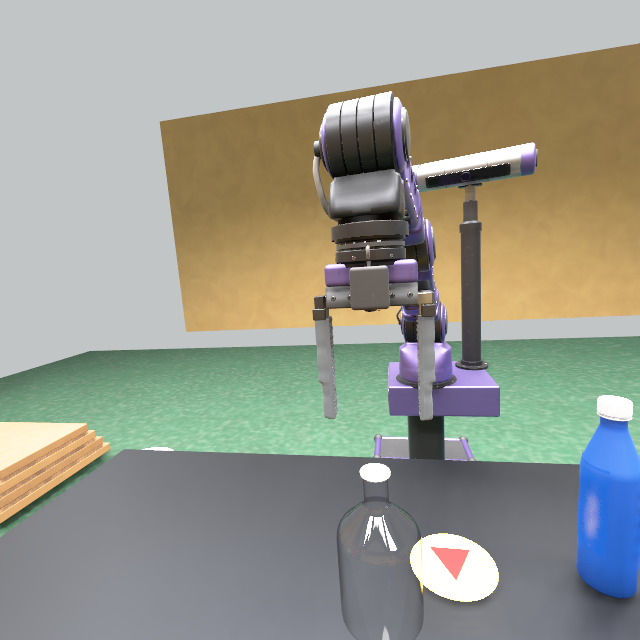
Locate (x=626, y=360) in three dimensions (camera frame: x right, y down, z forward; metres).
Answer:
(3.203, 0.423, 3.808)

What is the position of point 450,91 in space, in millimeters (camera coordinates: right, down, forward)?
(2193, -3841, 6124)

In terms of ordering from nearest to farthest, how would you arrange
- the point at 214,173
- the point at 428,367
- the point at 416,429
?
the point at 428,367, the point at 416,429, the point at 214,173

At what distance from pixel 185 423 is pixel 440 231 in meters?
5.370

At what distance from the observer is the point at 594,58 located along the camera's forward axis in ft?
18.649

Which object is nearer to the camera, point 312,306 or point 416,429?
point 416,429

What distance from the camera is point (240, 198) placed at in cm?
708.4

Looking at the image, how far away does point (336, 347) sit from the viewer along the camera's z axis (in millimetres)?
5328

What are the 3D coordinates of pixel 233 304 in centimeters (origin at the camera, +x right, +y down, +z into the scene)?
(-177.2, -31.8, 746.4)

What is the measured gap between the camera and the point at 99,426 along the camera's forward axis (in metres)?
3.053

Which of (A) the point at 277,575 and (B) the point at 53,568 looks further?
(B) the point at 53,568

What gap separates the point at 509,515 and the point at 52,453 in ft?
8.220

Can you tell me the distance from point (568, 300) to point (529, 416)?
15.301ft

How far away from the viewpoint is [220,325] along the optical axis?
759.3 cm

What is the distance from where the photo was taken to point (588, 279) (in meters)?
6.188

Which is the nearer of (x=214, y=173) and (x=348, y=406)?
(x=348, y=406)

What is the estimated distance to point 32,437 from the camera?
2.247 metres

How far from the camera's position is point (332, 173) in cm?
31.6

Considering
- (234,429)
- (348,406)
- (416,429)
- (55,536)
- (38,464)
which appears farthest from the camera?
(348,406)

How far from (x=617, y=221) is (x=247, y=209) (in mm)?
6411

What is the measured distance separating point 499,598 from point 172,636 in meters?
0.364

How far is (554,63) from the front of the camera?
228.00 inches

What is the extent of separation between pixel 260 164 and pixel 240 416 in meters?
5.402
